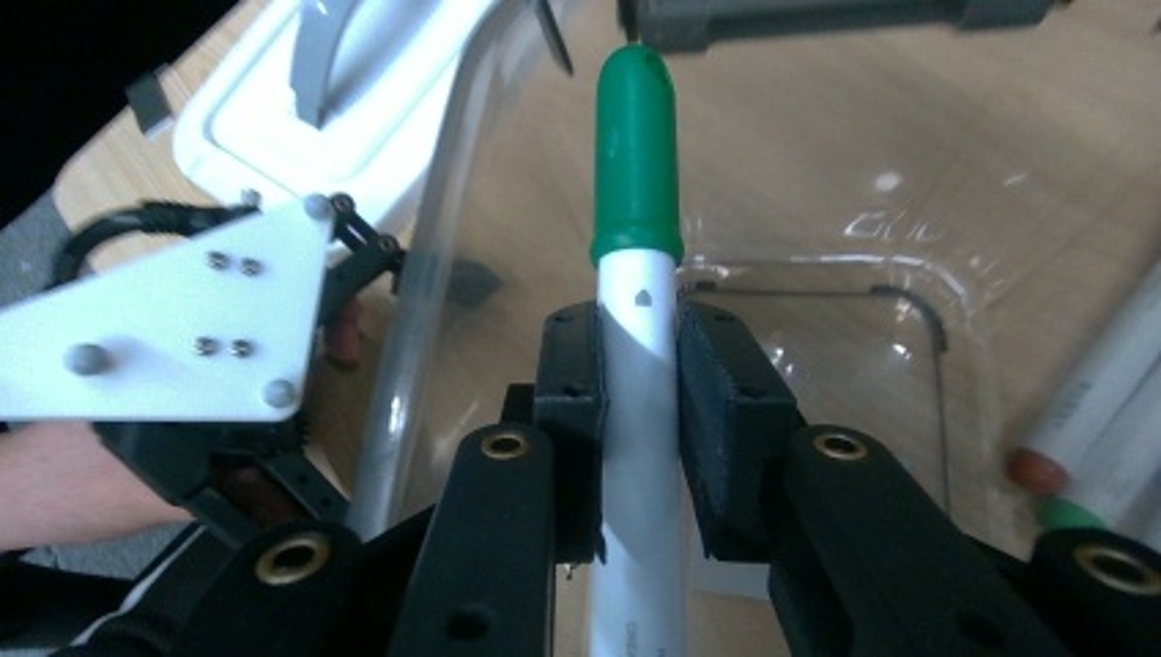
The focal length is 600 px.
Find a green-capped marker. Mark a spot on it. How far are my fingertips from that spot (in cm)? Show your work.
Where the fingertips would meet: pixel (626, 362), depth ≈ 11.2 cm
Green-capped marker: pixel (633, 88), depth ≈ 12.4 cm
Forward = object depth − fingertip depth = 12.4 − 11.2 = 1.2 cm
Right of the fingertips ≈ 0.2 cm
Down from the fingertips ≈ -5.6 cm
Straight-line distance = √(forward² + right² + down²) = √(1.2² + 0.2² + (-5.6)²) = 5.7 cm
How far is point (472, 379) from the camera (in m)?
0.255
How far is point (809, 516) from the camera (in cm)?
6.4
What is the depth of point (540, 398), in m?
0.077
